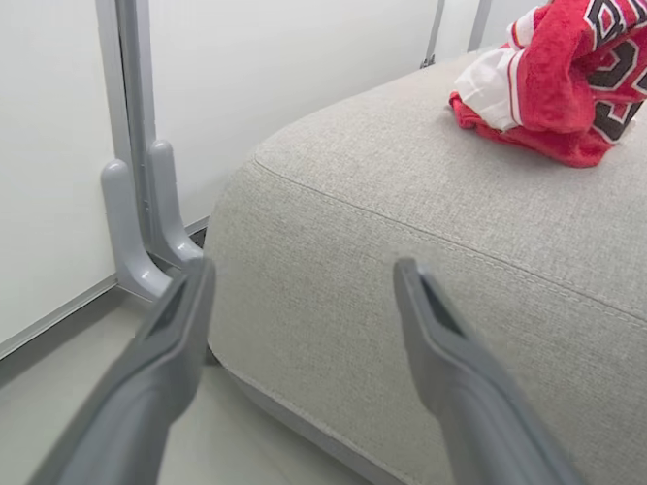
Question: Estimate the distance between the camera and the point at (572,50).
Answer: About 31.1 centimetres.

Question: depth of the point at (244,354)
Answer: About 46.7 centimetres.

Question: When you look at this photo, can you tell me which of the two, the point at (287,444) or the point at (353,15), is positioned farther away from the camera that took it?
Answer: The point at (353,15).

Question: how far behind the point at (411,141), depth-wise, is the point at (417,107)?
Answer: About 7.2 centimetres.

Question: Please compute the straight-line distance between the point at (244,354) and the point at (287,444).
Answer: About 16.5 centimetres.

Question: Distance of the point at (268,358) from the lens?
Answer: About 44.7 centimetres.

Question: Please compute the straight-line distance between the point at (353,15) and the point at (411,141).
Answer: About 70.2 centimetres.

